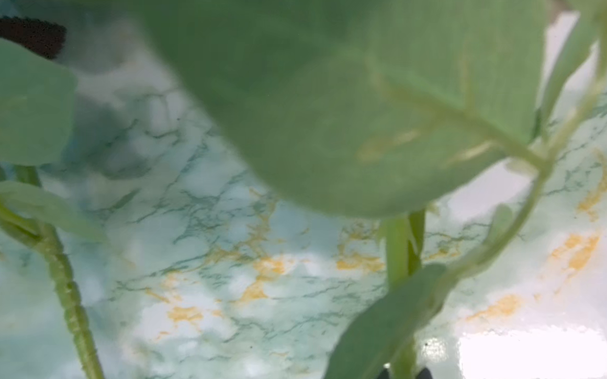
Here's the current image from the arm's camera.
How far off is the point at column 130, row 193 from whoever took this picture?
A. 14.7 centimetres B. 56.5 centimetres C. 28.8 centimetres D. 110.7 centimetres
A
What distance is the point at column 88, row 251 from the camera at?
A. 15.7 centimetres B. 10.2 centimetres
A
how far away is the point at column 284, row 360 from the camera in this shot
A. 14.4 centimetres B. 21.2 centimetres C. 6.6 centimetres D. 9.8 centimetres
A
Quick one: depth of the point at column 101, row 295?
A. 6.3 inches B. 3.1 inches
A
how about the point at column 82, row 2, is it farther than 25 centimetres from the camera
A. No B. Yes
A
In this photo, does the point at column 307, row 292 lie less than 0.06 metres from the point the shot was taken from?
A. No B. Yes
A
